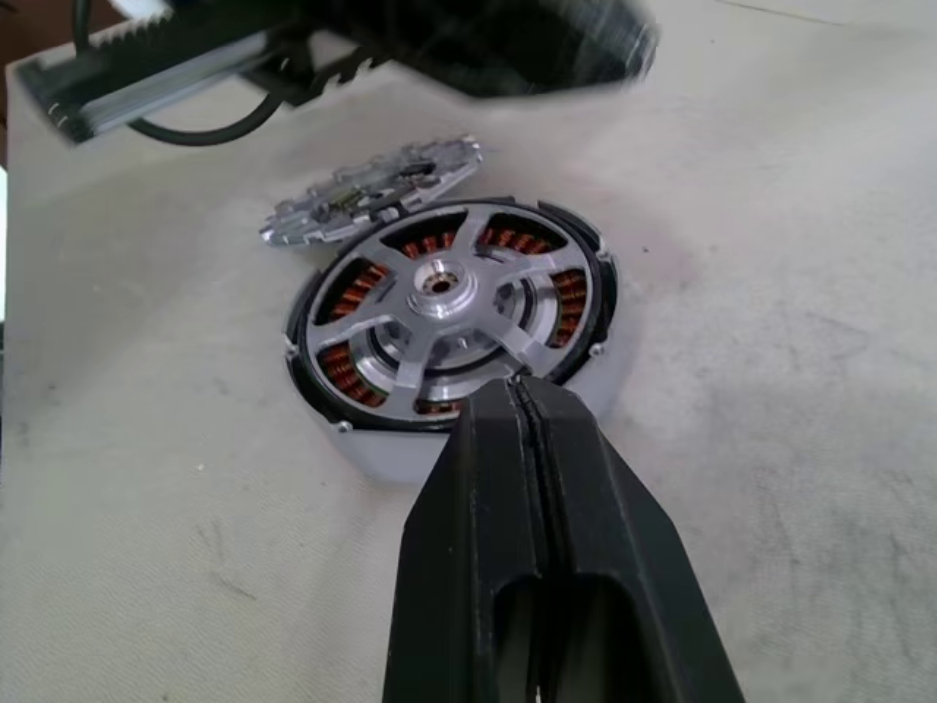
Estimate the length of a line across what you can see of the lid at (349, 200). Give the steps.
Physical size ≈ 8.1 cm
Endpoints: (264, 239), (477, 143)
Size in the image = sqrt((477 - 264)^2 + (239 - 143)^2) = 234 px
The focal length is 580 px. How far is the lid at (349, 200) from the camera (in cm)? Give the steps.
Distance = focal length * physical size / size in the image = 580 * 8.1 / 234 = 20.1 cm
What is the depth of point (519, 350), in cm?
13.7
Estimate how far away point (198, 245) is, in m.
0.237
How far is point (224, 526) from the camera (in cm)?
15.1
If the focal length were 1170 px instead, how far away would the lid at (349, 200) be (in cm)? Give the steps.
Distance = focal length * physical size / size in the image = 1170 * 8.1 / 234 = 40.5 cm
